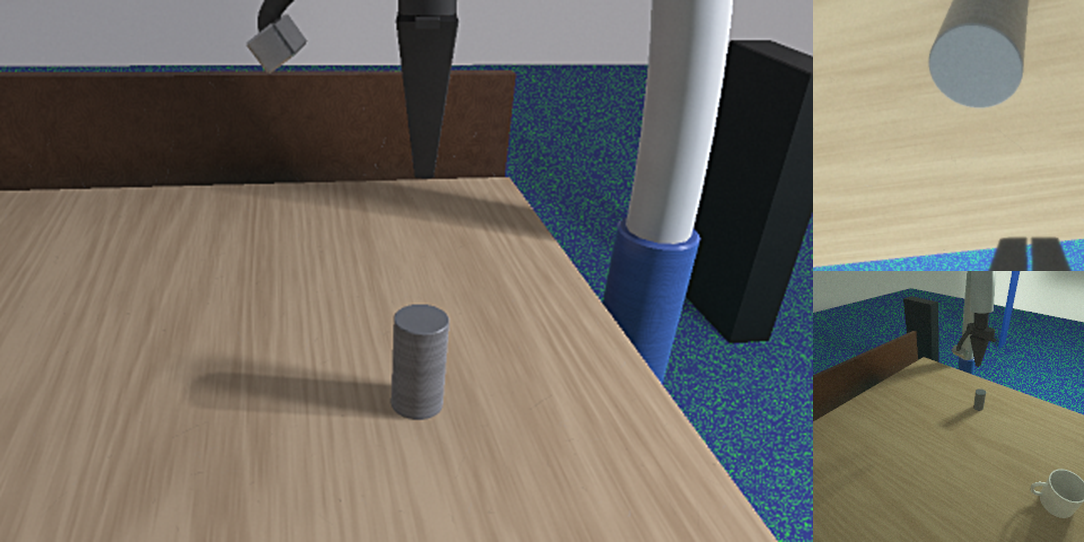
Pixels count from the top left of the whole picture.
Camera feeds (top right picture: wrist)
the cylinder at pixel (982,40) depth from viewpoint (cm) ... 19
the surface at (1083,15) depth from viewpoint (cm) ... 26
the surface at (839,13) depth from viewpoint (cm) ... 28
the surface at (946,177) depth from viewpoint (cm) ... 35
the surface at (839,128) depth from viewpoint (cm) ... 34
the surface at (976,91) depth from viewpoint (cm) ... 21
